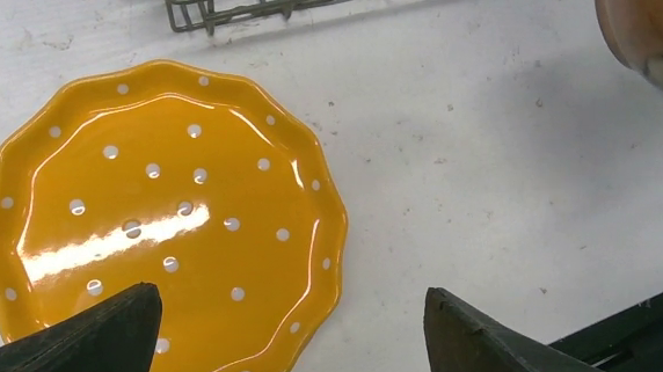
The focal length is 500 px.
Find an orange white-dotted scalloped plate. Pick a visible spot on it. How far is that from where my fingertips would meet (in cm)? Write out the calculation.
Where the fingertips would meet: at (290, 295), depth ≈ 14.9 cm
Orange white-dotted scalloped plate: at (161, 186), depth ≈ 28.7 cm
Ahead = object depth − fingertip depth = 28.7 − 14.9 = 13.8 cm
Right of the fingertips ≈ -7.9 cm
Down from the fingertips ≈ -4.7 cm
Straight-line distance = √(ahead² + right² + down²) = √(13.8² + (-7.9)² + (-4.7)²) = 16.6 cm
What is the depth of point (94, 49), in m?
0.343
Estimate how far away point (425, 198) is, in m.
0.371
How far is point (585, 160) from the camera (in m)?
0.400
